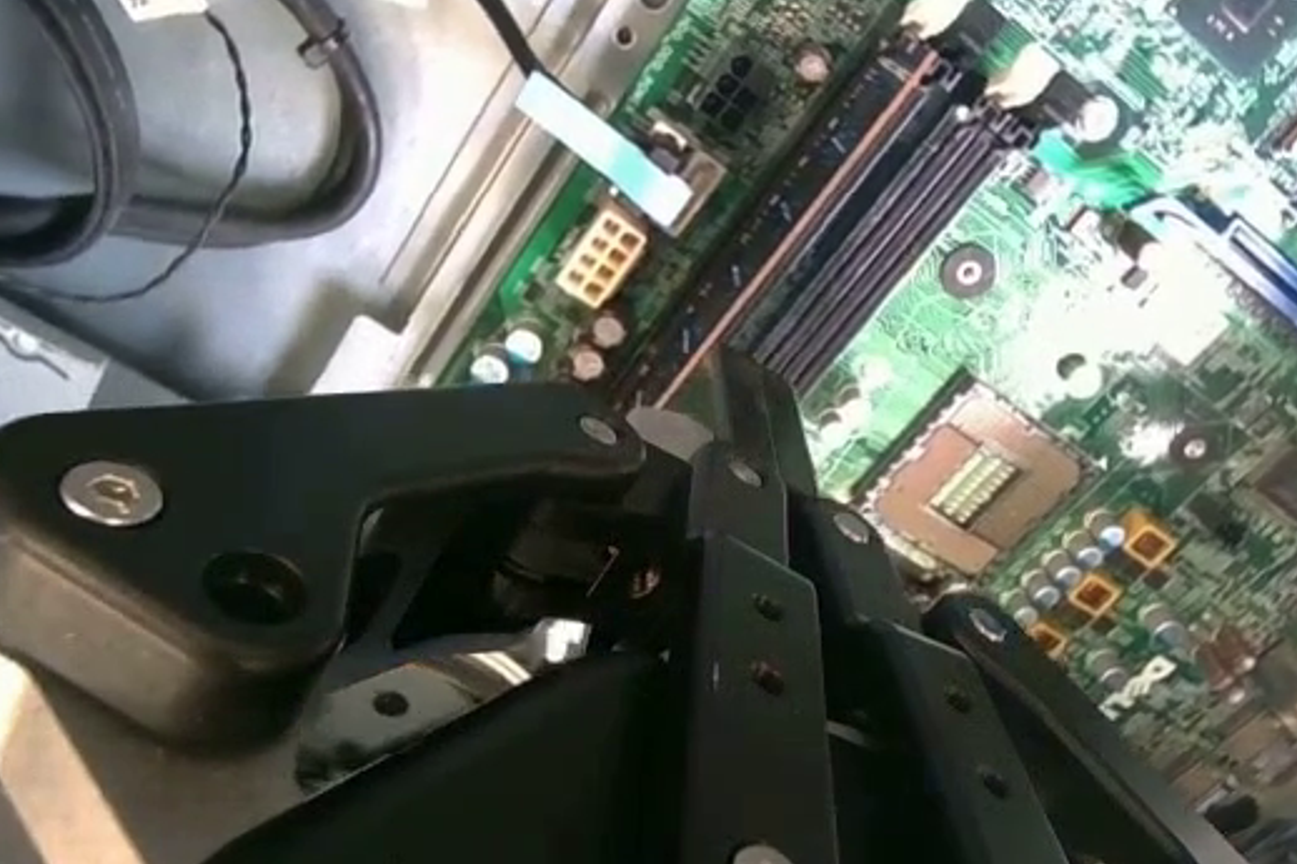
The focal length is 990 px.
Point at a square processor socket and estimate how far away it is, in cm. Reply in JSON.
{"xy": [980, 482], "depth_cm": 23.7}
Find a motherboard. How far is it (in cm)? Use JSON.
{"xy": [1085, 151], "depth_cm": 20.1}
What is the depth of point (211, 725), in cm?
6.6
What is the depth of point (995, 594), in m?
0.25
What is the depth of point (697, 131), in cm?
19.5
